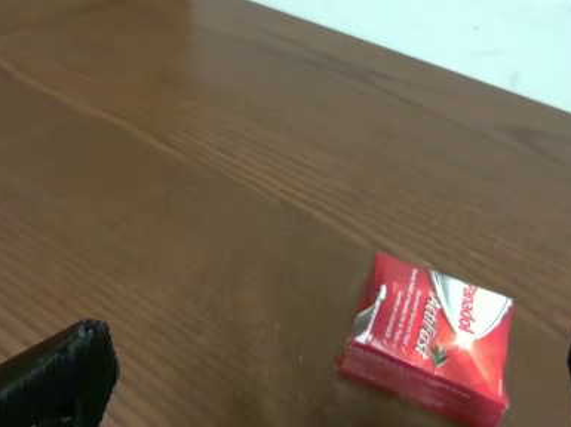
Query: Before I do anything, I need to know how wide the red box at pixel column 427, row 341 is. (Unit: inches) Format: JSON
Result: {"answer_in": 3.1}
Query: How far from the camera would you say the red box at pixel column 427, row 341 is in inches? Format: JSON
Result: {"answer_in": 9.8}
